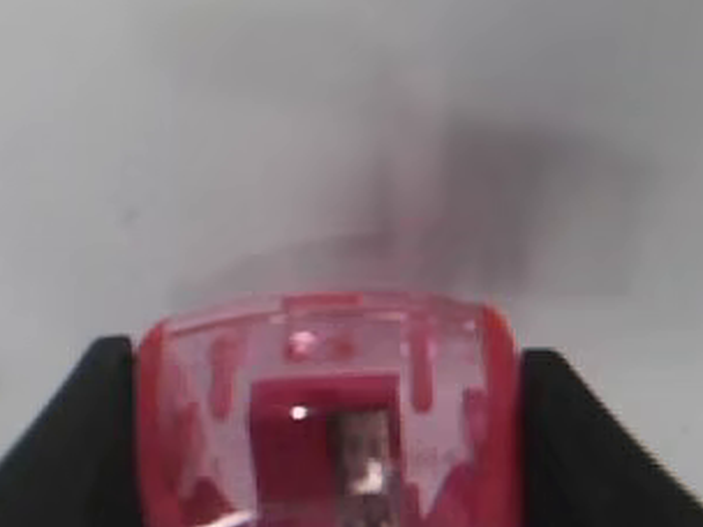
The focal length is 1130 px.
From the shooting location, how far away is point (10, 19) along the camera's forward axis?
0.123 meters

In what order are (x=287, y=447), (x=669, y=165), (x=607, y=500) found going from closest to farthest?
(x=607, y=500), (x=287, y=447), (x=669, y=165)

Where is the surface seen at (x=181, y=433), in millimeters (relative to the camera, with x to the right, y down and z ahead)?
(-16, 16, 108)

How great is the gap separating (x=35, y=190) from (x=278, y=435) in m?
0.047

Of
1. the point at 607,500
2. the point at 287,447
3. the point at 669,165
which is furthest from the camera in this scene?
the point at 669,165

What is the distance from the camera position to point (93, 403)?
102 mm

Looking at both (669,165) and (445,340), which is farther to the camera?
(669,165)

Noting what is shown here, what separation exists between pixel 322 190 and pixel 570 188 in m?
0.029

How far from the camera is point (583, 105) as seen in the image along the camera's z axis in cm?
12.7

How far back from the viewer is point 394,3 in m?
0.121

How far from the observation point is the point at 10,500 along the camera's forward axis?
8.8 cm

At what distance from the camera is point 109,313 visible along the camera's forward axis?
0.144 m

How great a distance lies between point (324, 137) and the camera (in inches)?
5.12

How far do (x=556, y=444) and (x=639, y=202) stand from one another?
0.047 m

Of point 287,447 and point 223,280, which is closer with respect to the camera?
point 287,447

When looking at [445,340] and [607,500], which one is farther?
[445,340]

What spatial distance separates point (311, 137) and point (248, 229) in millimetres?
15

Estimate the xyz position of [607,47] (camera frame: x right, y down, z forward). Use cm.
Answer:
(2.8, -2.4, 12.3)

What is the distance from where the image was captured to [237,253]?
0.455ft

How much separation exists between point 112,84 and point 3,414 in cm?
5.1

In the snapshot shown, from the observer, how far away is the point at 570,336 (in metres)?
0.145

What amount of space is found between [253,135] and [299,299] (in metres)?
0.024

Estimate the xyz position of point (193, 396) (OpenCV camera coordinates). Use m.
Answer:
(-0.015, 0.012, 0.109)
